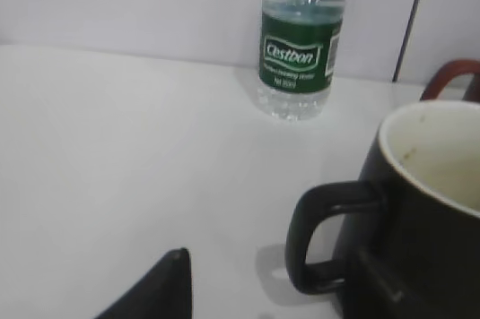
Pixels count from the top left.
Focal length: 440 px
The sideways and vertical offset from the gripper's axis to the black cup is 2 in right and 0 in up.
The gripper's remaining advance to be level with the handle at (x=324, y=202) is 2 in.
The handle at (x=324, y=202) is positioned to the gripper's right.
